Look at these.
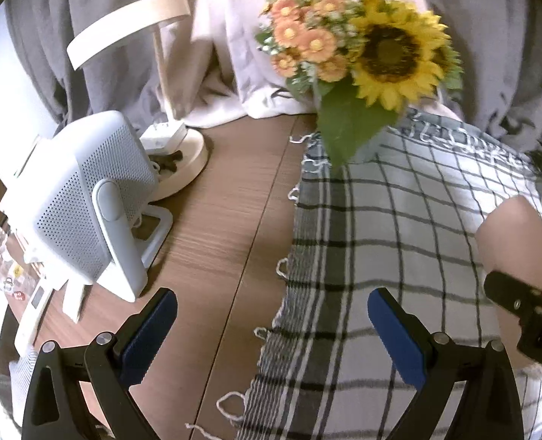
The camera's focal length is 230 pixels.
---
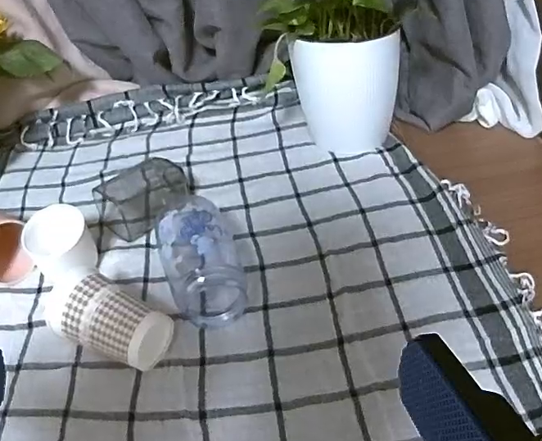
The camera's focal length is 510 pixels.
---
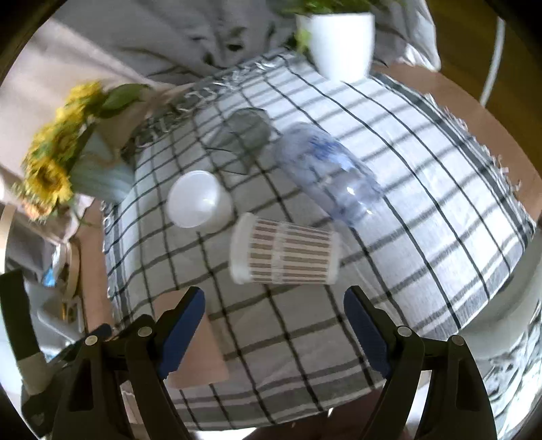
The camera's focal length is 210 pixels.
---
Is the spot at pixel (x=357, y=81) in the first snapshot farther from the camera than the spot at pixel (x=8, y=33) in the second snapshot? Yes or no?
no
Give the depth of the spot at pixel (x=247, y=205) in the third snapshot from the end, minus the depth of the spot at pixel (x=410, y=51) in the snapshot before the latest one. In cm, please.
-32.0 cm
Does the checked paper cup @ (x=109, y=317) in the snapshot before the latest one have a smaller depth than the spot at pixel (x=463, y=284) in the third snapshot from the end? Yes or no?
no
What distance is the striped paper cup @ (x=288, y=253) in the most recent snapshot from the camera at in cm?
17.1 cm
